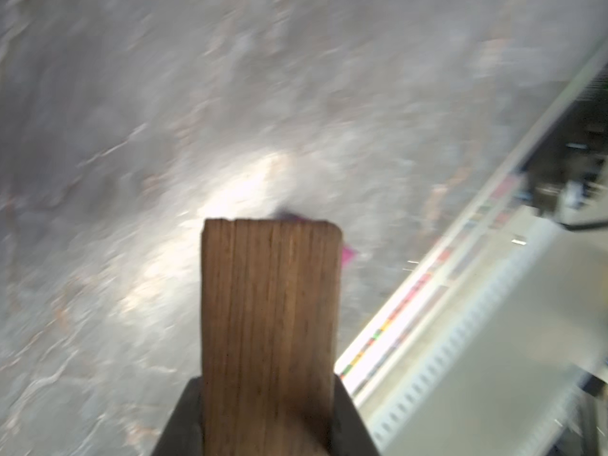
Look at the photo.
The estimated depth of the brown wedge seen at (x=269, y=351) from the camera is 7.2 centimeters.
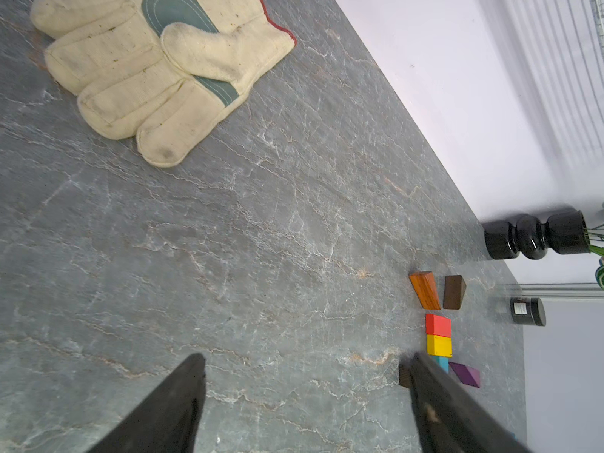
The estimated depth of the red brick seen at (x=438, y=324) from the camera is 42.8 centimeters.
